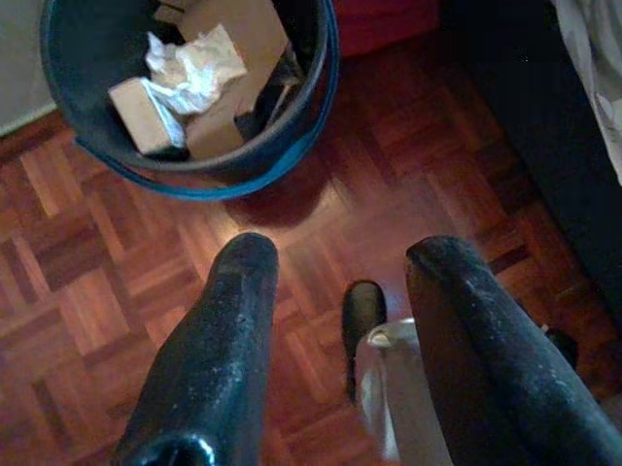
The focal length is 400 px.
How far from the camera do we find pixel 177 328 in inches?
2.60

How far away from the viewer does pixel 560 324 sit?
62.5 cm

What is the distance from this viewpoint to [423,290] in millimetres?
93

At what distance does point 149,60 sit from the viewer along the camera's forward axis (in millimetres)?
488

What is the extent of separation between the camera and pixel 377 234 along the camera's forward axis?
641mm

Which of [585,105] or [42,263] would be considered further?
[42,263]

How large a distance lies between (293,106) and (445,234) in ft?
1.217

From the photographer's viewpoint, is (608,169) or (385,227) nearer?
(608,169)

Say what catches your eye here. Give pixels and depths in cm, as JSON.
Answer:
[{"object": "parquet floor", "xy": [117, 282], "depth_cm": 64.8}, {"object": "dark bin", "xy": [301, 106], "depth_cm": 38.6}]

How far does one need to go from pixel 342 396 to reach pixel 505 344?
618mm

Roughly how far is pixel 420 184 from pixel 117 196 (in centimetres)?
50.8

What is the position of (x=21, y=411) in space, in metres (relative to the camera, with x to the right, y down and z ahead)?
(-0.475, 0.293, 0.639)

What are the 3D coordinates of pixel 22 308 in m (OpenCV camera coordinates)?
(-0.482, 0.127, 0.649)

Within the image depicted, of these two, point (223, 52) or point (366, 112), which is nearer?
point (223, 52)

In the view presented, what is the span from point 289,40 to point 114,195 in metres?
0.410

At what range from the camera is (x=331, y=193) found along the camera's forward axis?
649 mm

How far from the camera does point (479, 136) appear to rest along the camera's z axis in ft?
2.121

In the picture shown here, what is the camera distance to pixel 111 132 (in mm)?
440
